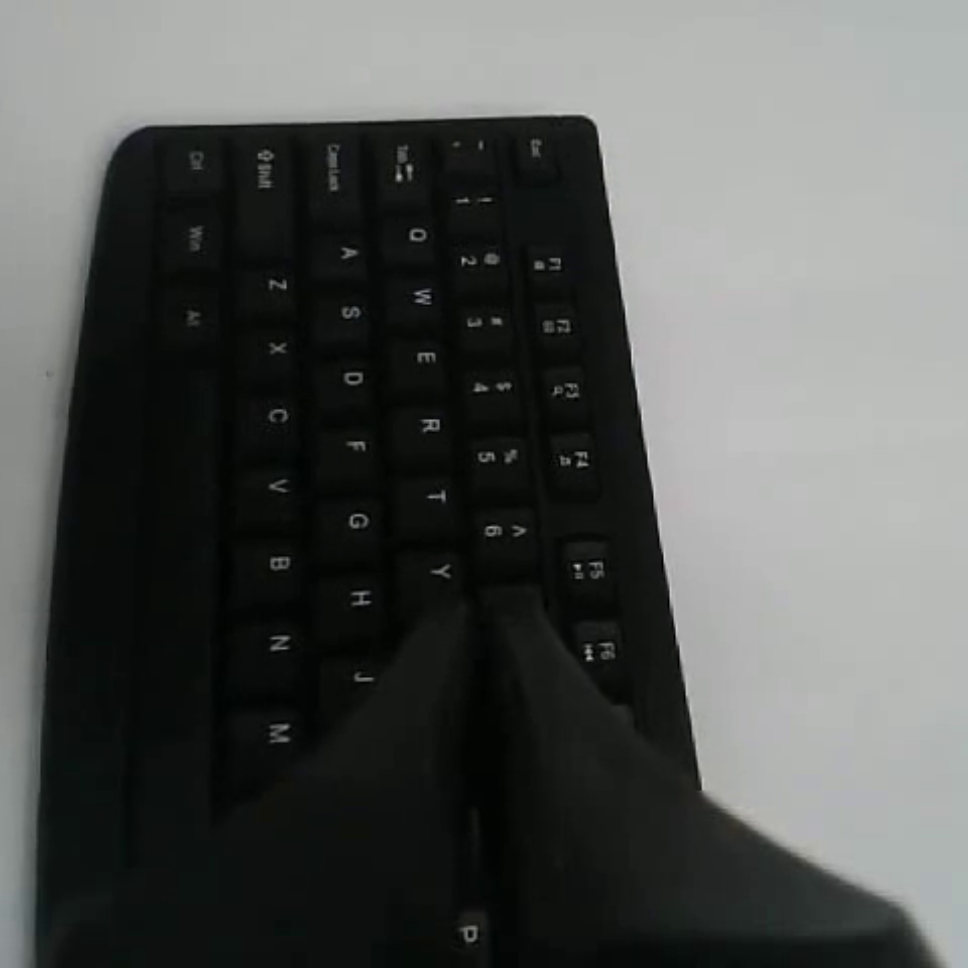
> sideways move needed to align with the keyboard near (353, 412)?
left 2.9cm
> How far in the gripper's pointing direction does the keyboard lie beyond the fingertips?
13.8cm
